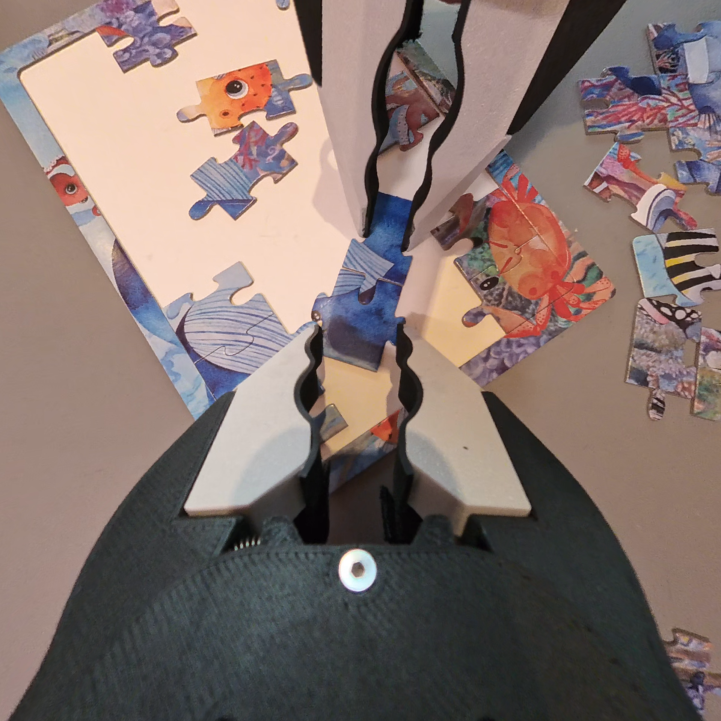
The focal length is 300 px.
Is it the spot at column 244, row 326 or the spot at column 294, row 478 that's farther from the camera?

the spot at column 244, row 326

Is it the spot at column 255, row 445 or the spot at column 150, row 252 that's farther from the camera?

the spot at column 150, row 252

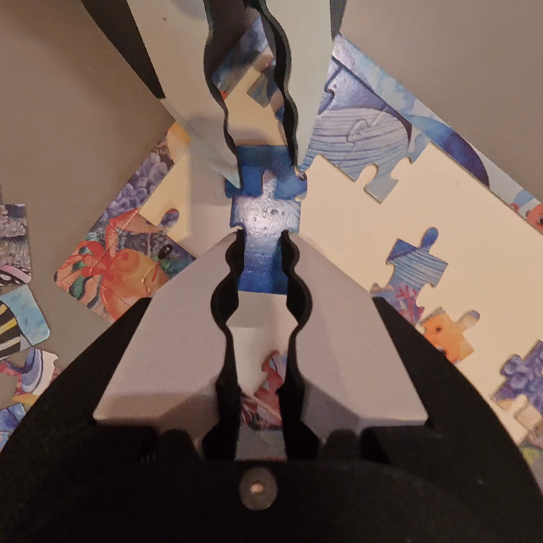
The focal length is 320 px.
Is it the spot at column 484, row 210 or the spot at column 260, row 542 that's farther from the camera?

the spot at column 484, row 210

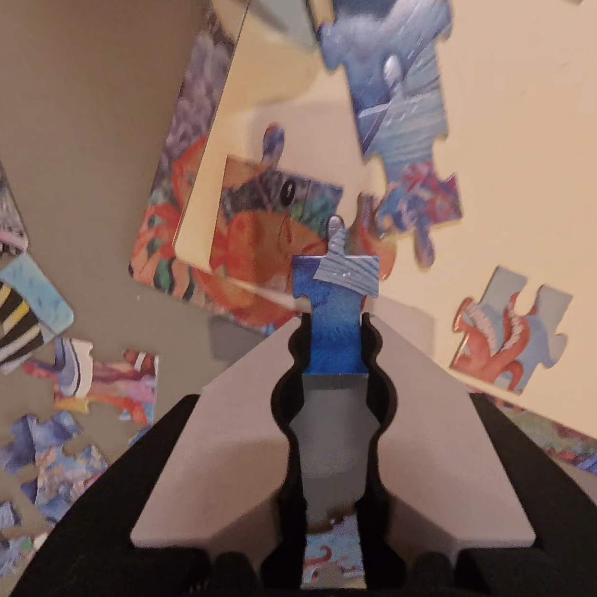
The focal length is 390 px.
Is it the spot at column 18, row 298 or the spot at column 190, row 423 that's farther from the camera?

the spot at column 18, row 298

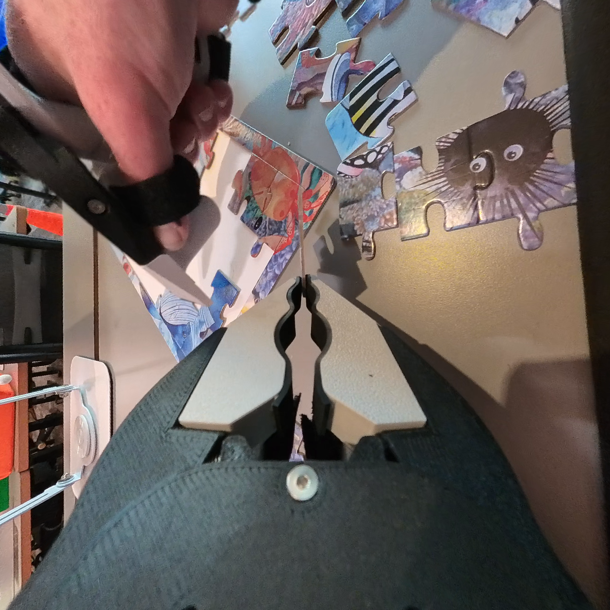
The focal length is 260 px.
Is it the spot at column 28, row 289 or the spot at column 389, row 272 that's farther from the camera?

the spot at column 28, row 289

